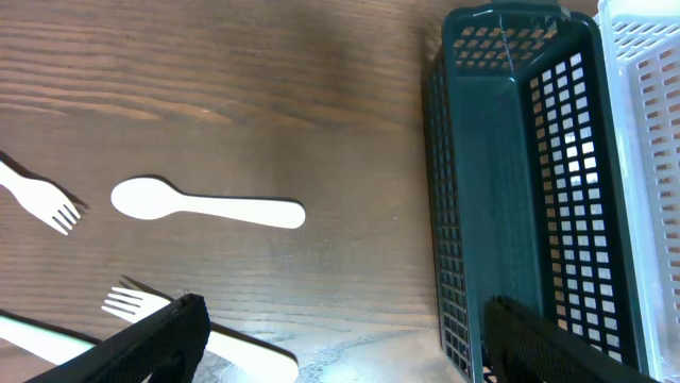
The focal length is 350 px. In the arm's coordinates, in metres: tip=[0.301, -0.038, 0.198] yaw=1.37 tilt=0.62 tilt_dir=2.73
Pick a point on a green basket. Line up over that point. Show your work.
Green basket: pixel (457, 213)
Spot straight below the gripper: (305, 264)
Error right in the picture ≈ 0.099 m
Error up in the picture ≈ 0.041 m
Picture right, in the arm's axes = (cos(yaw), sin(yaw)) = (cos(1.37), sin(1.37)) = (0.199, 0.980)
Picture up, in the arm's axes = (-sin(yaw), cos(yaw)) = (-0.980, 0.199)
Move = error right × picture right + error up × picture up = 0.099 × (0.199, 0.980) + 0.041 × (-0.980, 0.199) = (-0.020, 0.105) m
New position = tip + move = (0.301, -0.038) + (-0.020, 0.105) = (0.281, 0.067) m
Length of the move = √((-0.020)² + 0.105²) = 0.107 m
Lined up before the move (within 0.02 m)? 0.107 ≥ 0.02, so no
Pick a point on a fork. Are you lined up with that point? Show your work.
Fork: pixel (44, 202)
Spot straight below the gripper: (305, 264)
Error right in the picture ≈ -0.212 m
Error up in the picture ≈ 0.048 m
Picture right, in the arm's axes = (cos(yaw), sin(yaw)) = (cos(1.37), sin(1.37)) = (0.199, 0.980)
Picture up, in the arm's axes = (-sin(yaw), cos(yaw)) = (-0.980, 0.199)
Move = error right × picture right + error up × picture up = -0.212 × (0.199, 0.980) + 0.048 × (-0.980, 0.199) = (-0.089, -0.198) m
New position = tip + move = (0.301, -0.038) + (-0.089, -0.198) = (0.212, -0.236) m
Length of the move = √((-0.089)² + (-0.198)²) = 0.217 m
Lined up (within 0.02 m)? 0.217 ≥ 0.02, so no
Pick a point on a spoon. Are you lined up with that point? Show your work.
Spoon: pixel (207, 205)
Spot straight below the gripper: (305, 264)
Error right in the picture ≈ -0.084 m
Error up in the picture ≈ 0.048 m
Picture right, in the arm's axes = (cos(yaw), sin(yaw)) = (cos(1.37), sin(1.37)) = (0.199, 0.980)
Picture up, in the arm's axes = (-sin(yaw), cos(yaw)) = (-0.980, 0.199)
Move = error right × picture right + error up × picture up = -0.084 × (0.199, 0.980) + 0.048 × (-0.980, 0.199) = (-0.064, -0.073) m
New position = tip + move = (0.301, -0.038) + (-0.064, -0.073) = (0.237, -0.111) m
Length of the move = √((-0.064)² + (-0.073)²) = 0.097 m
Lined up (within 0.02 m)? 0.097 ≥ 0.02, so no
